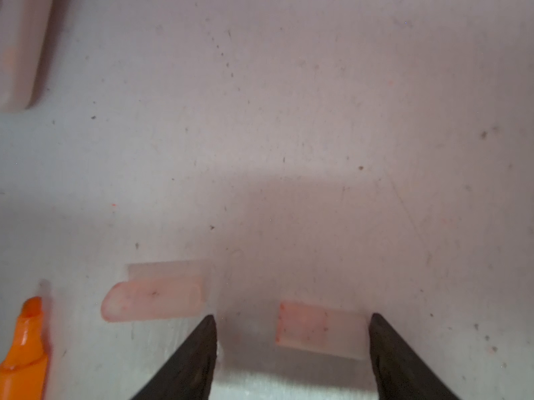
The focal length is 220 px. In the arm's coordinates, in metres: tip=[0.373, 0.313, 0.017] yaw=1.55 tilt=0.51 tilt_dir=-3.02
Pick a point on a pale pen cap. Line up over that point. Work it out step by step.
Pale pen cap: at (319, 330)
Spot straight below the gripper: (287, 320)
Offset right in the picture ≈ 0.014 m
Offset up in the picture ≈ -0.004 m
Picture right, in the arm's axes = (cos(yaw), sin(yaw)) = (cos(1.55), sin(1.55)) = (0.021, 1.000)
Picture up, in the arm's axes = (-sin(yaw), cos(yaw)) = (-1.000, 0.021)
Move = offset right · picture right + offset up · picture up = 0.014 · (0.021, 1.000) + (-0.004) · (-1.000, 0.021) = (0.004, 0.014) m
Target = tip + move = (0.373, 0.313) + (0.004, 0.014) = (0.377, 0.327) m
Length of the move = √(0.004² + 0.014²) = 0.015 m
Lined up before moving (within 0.02 m)? 0.015 < 0.02, so yes
